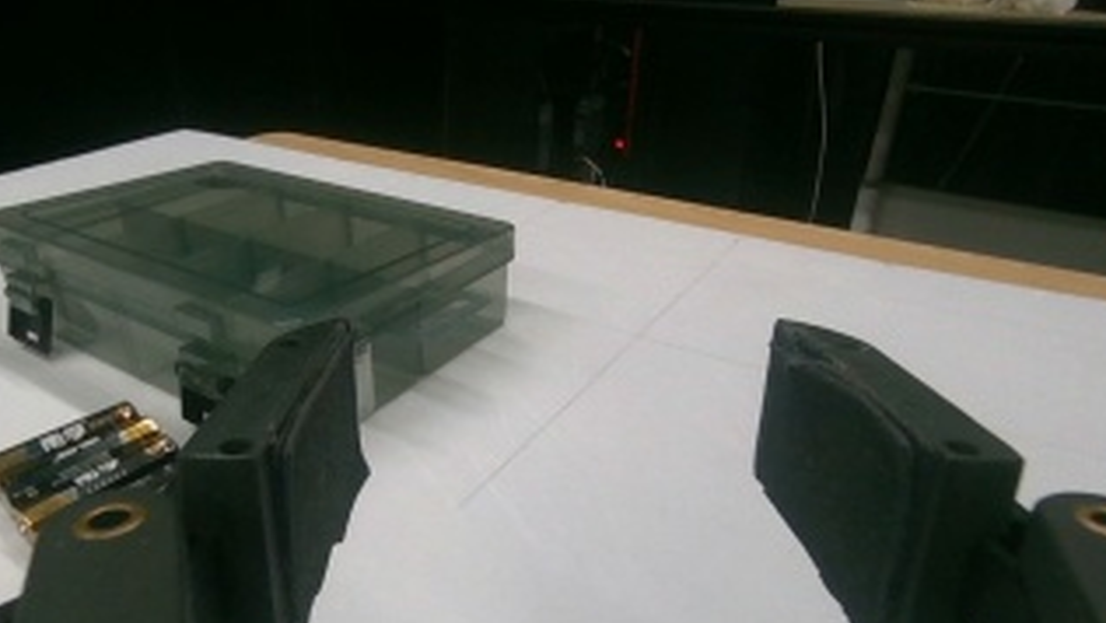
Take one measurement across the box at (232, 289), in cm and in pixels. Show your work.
Physical size ~ 20.7 cm
Opposite edges: (8, 299), (504, 279)
Size in pixels = sqrt((504 - 8)**2 + (299 - 279)**2) = 496 px
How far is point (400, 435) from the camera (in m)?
0.272
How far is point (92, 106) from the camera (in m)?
1.037
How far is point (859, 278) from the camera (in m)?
0.394
